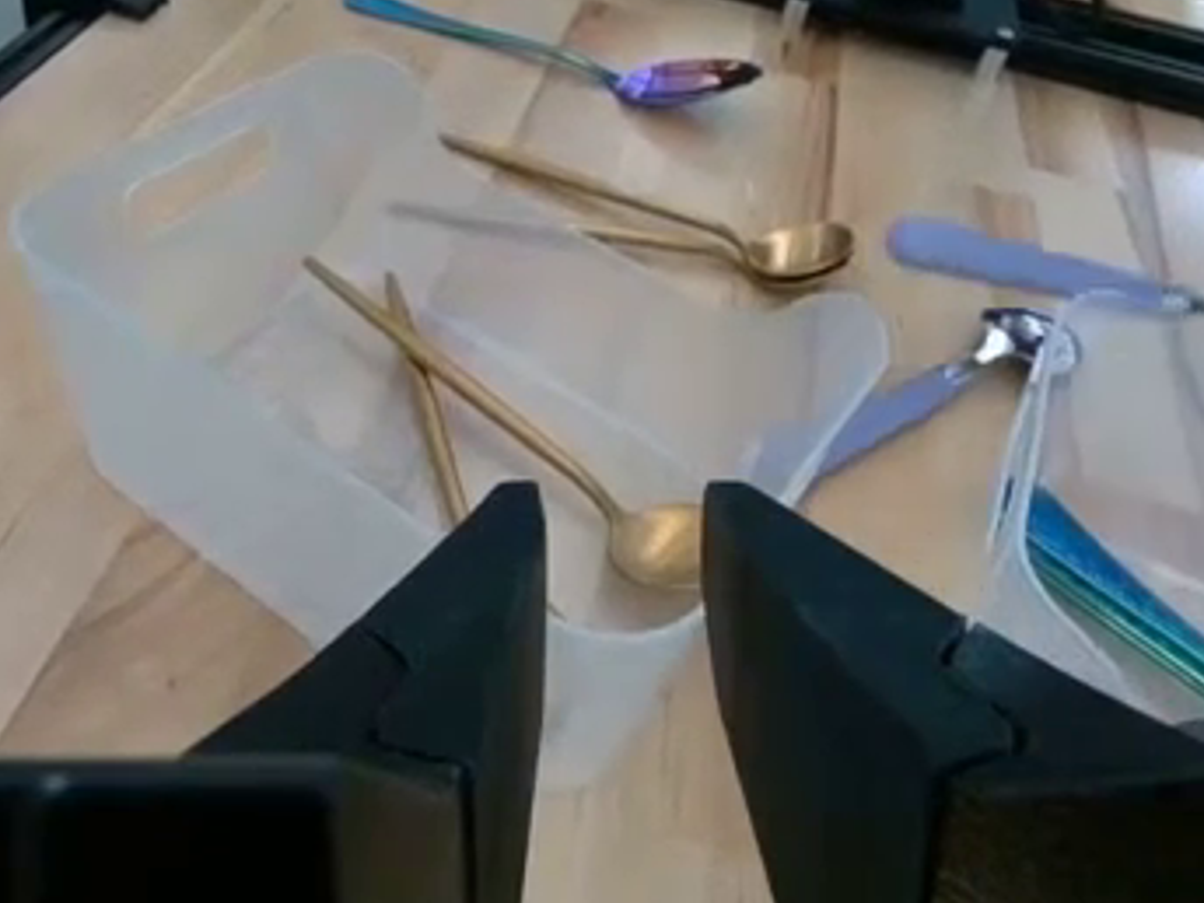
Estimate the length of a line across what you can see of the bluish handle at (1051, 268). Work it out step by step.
Actual size ≈ 13.5 cm
Edge pixels: (889, 236), (1184, 295)
Size in pixels = √((1184 − 889)² + (295 − 236)²) = 301 px
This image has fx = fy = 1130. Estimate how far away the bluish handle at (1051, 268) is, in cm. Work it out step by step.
Distance = focal length × actual size ÷ size in pixels = 1130 × 13.5 ÷ 301 = 50.7 cm
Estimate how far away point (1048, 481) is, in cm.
39.1
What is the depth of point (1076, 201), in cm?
53.9
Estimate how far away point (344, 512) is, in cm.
24.6
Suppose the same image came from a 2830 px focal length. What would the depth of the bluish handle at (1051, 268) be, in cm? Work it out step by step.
Distance = focal length × actual size ÷ size in pixels = 2830 × 13.5 ÷ 301 = 126.9 cm
